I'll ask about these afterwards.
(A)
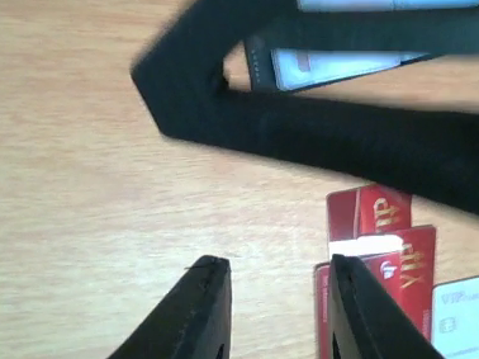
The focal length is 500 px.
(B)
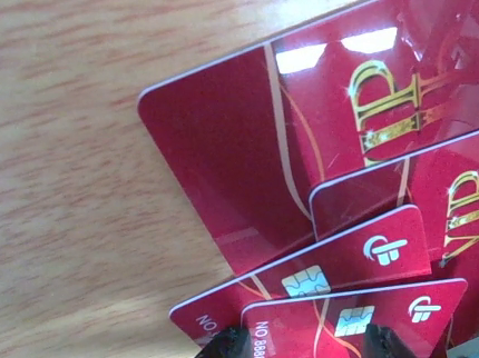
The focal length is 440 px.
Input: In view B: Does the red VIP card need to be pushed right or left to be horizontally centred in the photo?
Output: left
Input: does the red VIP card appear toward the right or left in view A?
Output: right
